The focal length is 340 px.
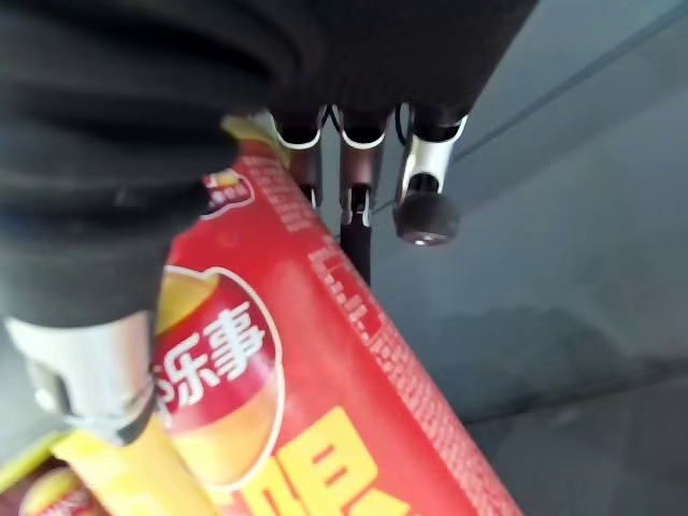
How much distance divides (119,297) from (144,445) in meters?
0.175

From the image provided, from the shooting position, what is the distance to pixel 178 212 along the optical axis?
0.054 meters

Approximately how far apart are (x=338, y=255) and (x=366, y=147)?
5.7 centimetres

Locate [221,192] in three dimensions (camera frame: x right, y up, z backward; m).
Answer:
(-0.027, 0.020, -0.085)

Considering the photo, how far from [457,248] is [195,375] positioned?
35.8 centimetres

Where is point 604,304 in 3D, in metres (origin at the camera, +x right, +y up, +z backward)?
(0.278, -0.030, -0.342)

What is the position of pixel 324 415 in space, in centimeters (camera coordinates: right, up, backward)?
(-0.1, -3.3, -8.0)

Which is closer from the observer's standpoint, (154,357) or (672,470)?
(154,357)

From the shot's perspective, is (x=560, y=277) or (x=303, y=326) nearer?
(x=303, y=326)

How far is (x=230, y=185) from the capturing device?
8.7 centimetres

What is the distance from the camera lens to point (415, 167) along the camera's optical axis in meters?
0.125

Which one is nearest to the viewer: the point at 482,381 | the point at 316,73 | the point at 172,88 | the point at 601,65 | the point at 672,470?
the point at 172,88

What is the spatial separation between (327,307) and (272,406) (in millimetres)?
27

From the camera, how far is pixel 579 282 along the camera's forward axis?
13.56 inches

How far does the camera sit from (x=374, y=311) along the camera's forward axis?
0.097m

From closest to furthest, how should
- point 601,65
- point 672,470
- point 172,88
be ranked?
point 172,88 → point 672,470 → point 601,65

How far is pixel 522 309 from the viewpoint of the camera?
1.247ft

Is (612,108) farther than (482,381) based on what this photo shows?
No

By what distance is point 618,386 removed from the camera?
0.355 m

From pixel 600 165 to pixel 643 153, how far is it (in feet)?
0.100

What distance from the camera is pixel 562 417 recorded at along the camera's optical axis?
1.199ft

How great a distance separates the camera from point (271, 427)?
0.259ft

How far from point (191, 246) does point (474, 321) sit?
0.397 metres
